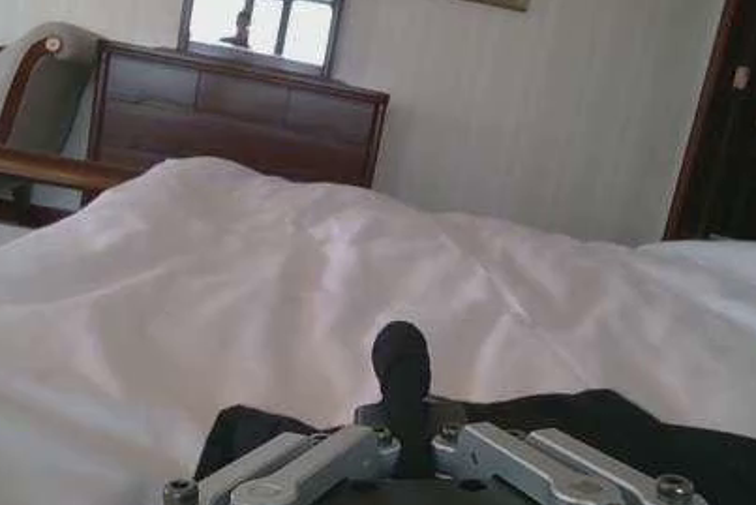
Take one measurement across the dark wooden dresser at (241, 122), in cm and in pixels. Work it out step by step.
Physical size: about 114.8 cm
Edge pixels: (94, 100), (380, 143)
Size in the image = sqrt((380 - 94)^2 + (143 - 100)^2) = 289 px
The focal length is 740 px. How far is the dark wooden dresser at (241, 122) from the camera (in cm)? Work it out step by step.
Depth = focal length * physical size / size in the image = 740 * 114.8 / 289 = 294.0 cm
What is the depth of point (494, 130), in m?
3.59
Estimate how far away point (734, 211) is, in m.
3.56
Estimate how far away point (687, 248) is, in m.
1.62
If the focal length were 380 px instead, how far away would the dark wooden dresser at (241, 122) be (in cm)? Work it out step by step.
Depth = focal length * physical size / size in the image = 380 * 114.8 / 289 = 150.9 cm
